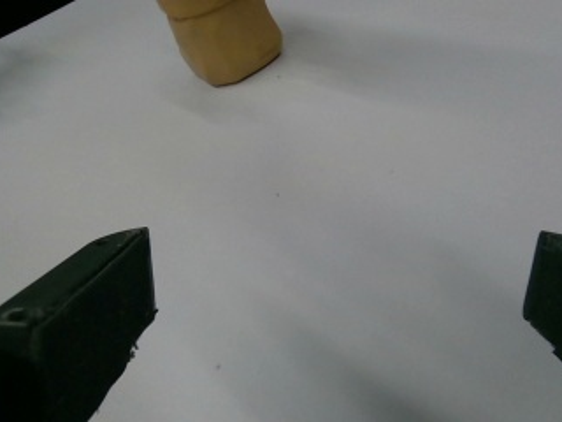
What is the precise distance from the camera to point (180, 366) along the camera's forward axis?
0.557 ft

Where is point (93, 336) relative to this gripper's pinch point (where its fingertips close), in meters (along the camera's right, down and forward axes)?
(-0.048, 0.014, -0.043)

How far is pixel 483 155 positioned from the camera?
20.0 cm

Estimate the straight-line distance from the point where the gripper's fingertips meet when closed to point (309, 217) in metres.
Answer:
0.092

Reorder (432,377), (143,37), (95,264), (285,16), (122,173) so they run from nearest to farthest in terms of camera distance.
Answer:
(95,264), (432,377), (122,173), (285,16), (143,37)

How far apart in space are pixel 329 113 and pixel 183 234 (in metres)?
0.124

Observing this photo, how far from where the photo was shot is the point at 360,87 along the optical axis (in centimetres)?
26.7

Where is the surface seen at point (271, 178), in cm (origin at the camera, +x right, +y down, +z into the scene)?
(-0.5, -2.0, 23.1)

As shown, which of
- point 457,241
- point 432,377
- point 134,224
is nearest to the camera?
point 432,377

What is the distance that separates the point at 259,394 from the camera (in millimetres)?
153

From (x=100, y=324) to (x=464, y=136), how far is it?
0.208 metres

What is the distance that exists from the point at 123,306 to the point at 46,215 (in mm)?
226

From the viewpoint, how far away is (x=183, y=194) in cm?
24.2

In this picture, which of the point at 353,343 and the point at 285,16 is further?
the point at 285,16

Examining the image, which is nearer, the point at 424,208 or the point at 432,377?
the point at 432,377

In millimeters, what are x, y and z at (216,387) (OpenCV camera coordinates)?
(-26, 74, 159)

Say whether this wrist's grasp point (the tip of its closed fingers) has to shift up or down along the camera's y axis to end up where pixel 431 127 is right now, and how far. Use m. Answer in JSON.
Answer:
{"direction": "up", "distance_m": 0.059}

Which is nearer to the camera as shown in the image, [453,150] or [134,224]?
[453,150]

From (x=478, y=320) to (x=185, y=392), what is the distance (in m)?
0.124

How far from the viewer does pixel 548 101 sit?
213mm

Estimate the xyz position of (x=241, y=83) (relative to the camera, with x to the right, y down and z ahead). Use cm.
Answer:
(-3.2, -10.3, 31.1)

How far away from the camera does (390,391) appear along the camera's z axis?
141 millimetres

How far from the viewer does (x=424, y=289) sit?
0.162m

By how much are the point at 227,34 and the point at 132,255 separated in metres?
0.244

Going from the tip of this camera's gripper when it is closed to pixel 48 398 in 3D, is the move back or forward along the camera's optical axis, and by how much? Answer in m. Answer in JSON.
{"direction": "back", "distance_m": 0.054}

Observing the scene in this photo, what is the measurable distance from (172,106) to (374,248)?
21.5cm

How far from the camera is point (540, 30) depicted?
10.14 inches
